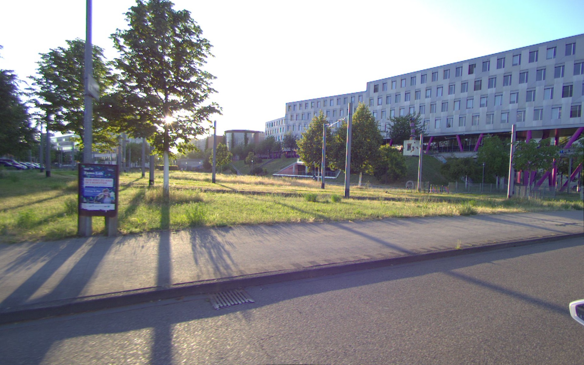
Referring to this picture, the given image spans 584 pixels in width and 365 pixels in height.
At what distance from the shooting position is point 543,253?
6923mm

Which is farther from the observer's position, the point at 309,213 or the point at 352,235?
the point at 309,213

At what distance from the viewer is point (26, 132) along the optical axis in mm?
25885

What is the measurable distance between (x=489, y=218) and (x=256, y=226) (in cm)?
954

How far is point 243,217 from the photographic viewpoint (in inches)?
338

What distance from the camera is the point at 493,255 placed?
6589 millimetres

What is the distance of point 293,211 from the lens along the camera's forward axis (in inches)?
416

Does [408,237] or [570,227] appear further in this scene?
[570,227]

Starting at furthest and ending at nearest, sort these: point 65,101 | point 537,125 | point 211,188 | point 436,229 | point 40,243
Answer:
point 537,125
point 211,188
point 65,101
point 436,229
point 40,243

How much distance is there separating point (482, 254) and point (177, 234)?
22.4 ft

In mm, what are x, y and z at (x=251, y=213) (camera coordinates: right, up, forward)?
(-1377, -906, 9676)

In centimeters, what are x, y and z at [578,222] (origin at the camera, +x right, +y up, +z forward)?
(1134, -146, 1194)

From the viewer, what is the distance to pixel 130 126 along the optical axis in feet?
41.2

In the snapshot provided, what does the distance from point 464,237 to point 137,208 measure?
9.81 m

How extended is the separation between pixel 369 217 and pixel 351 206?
3.11m

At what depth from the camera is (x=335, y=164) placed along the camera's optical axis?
38075 mm

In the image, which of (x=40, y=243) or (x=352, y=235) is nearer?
(x=40, y=243)

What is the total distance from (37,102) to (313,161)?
3244 cm

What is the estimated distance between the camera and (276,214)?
9640 mm

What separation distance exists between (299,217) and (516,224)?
827cm

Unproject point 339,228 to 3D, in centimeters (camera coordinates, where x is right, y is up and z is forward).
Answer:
(123, -116, 818)

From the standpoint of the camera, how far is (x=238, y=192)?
756 inches

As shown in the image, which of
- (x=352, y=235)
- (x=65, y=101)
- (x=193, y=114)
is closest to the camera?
(x=352, y=235)
